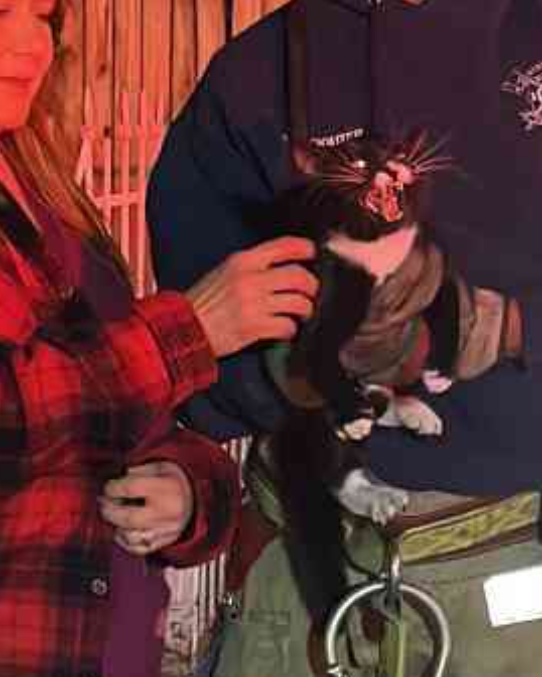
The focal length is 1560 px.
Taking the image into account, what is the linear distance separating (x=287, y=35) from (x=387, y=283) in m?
0.31

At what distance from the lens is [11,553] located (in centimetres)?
156

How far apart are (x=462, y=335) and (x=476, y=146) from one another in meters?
0.20

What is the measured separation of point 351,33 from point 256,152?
16cm

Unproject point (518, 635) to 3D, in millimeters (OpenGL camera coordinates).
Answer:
(259, -311, -1647)

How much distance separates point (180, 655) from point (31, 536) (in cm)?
89

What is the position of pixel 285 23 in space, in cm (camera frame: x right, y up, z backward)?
(2, 34, -169)

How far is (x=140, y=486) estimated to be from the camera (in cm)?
162

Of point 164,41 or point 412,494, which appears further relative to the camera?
point 164,41

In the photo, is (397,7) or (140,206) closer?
(397,7)

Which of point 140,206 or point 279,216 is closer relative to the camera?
point 279,216

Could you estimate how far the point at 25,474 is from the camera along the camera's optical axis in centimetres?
153

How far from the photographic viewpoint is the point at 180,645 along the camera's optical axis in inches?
94.1

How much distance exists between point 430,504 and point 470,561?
0.24 ft

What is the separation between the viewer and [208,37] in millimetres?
2190

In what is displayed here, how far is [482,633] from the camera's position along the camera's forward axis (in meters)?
1.65

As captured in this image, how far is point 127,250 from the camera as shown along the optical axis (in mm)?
2051

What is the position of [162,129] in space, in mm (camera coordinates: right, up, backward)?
(-142, 272, -2018)

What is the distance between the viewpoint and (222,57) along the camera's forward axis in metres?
1.72

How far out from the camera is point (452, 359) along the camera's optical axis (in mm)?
1599

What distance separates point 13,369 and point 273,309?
280mm
